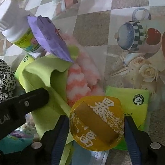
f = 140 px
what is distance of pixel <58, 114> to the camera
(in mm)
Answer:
142mm
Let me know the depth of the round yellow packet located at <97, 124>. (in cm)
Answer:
11.5cm
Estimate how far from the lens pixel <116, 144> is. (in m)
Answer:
0.110m
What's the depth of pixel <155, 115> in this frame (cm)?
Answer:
14.0cm
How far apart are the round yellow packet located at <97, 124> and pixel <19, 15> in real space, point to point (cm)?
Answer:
18.0cm
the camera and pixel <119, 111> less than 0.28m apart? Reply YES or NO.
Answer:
YES
